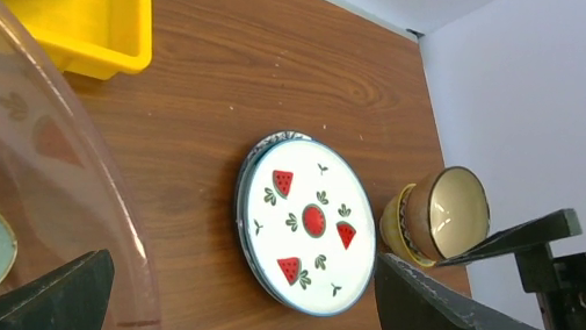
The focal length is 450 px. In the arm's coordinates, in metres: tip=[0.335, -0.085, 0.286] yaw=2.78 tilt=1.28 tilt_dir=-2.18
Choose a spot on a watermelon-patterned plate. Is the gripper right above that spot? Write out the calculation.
Watermelon-patterned plate: at (303, 205)
Going straight down, the gripper lands at: (26, 310)
Offset right in the image: about 0.274 m
Offset up in the image: about 0.133 m
Image right, in the arm's axes = (cos(yaw), sin(yaw)) = (cos(2.78), sin(2.78)) = (-0.935, 0.354)
Image up, in the arm's axes = (-sin(yaw), cos(yaw)) = (-0.354, -0.935)
Move = offset right * image right + offset up * image up = 0.274 * (-0.935, 0.354) + 0.133 * (-0.354, -0.935) = (-0.303, -0.027) m
Target = tip + move = (0.335, -0.085) + (-0.303, -0.027) = (0.032, -0.112) m
Distance to move = sqrt((-0.303)^2 + (-0.027)^2) = 0.304 m
Lined up (within 0.02 m)? 0.304 >= 0.02, so no
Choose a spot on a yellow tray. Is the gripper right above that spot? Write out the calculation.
Yellow tray: at (89, 19)
Going straight down, the gripper lands at: (26, 310)
Offset right in the image: about 0.010 m
Offset up in the image: about 0.276 m
Image right, in the arm's axes = (cos(yaw), sin(yaw)) = (cos(2.78), sin(2.78)) = (-0.935, 0.354)
Image up, in the arm's axes = (-sin(yaw), cos(yaw)) = (-0.354, -0.935)
Move = offset right * image right + offset up * image up = 0.010 * (-0.935, 0.354) + 0.276 * (-0.354, -0.935) = (-0.107, -0.255) m
Target = tip + move = (0.335, -0.085) + (-0.107, -0.255) = (0.228, -0.340) m
Distance to move = sqrt((-0.107)^2 + (-0.255)^2) = 0.277 m
Lined up (within 0.02 m)? 0.277 >= 0.02, so no
